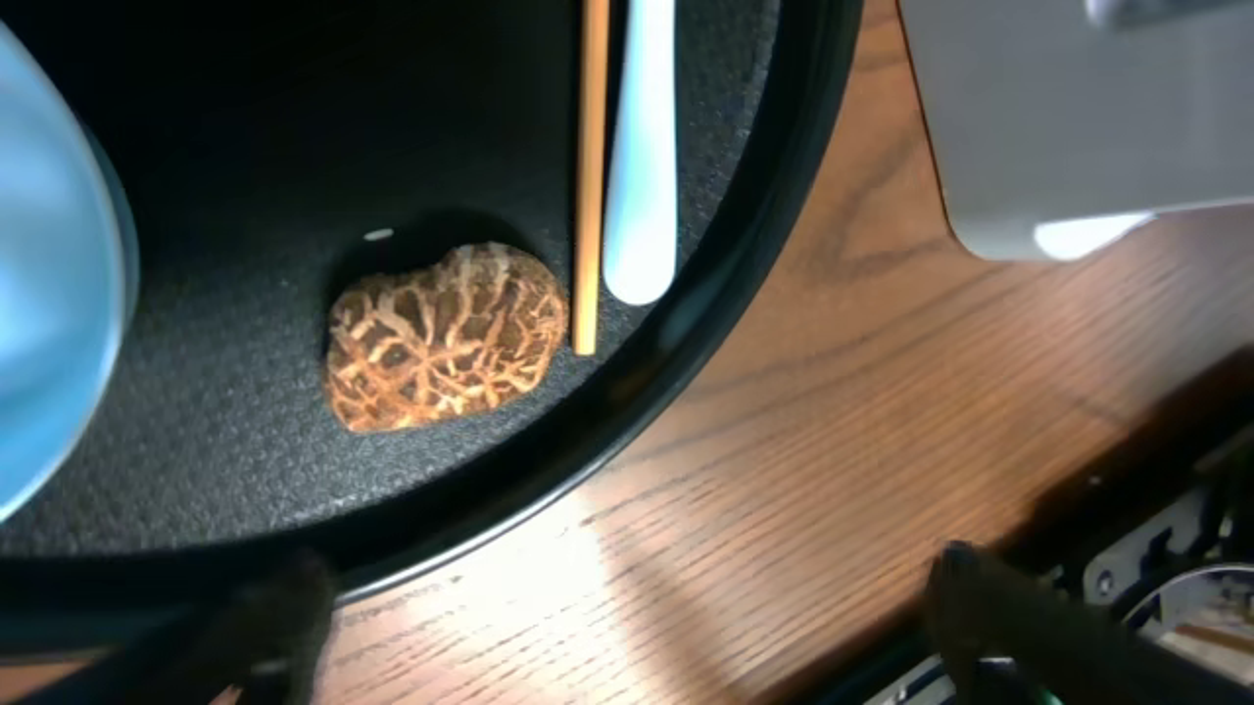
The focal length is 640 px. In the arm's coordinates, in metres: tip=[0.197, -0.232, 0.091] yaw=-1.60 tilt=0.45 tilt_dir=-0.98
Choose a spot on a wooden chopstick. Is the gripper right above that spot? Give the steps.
Wooden chopstick: at (594, 67)
Where the gripper would land: (507, 408)
Gap right in the image ≈ 0.024 m
Gap up in the image ≈ 0.092 m
Image right, in the arm's axes = (cos(yaw), sin(yaw)) = (cos(-1.60), sin(-1.60)) = (-0.029, -1.000)
Image up, in the arm's axes = (-sin(yaw), cos(yaw)) = (1.000, -0.029)
Move = gap right · image right + gap up · image up = 0.024 · (-0.029, -1.000) + 0.092 · (1.000, -0.029) = (0.091, -0.027) m
Target = tip + move = (0.197, -0.232) + (0.091, -0.027) = (0.288, -0.259) m
Distance to move = √(0.091² + (-0.027)²) = 0.095 m
Lined up (within 0.02 m)? 0.095 ≥ 0.02, so no
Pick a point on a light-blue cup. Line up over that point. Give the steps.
Light-blue cup: at (89, 302)
Where the gripper would land: (507, 408)
Gap right in the image ≈ -0.085 m
Gap up in the image ≈ 0.036 m
Image right, in the arm's axes = (cos(yaw), sin(yaw)) = (cos(-1.60), sin(-1.60)) = (-0.029, -1.000)
Image up, in the arm's axes = (-sin(yaw), cos(yaw)) = (1.000, -0.029)
Move = gap right · image right + gap up · image up = -0.085 · (-0.029, -1.000) + 0.036 · (1.000, -0.029) = (0.038, 0.084) m
Target = tip + move = (0.197, -0.232) + (0.038, 0.084) = (0.235, -0.148) m
Distance to move = √(0.038² + 0.084²) = 0.092 m
Lined up already (within 0.02 m)? 0.092 ≥ 0.02, so no
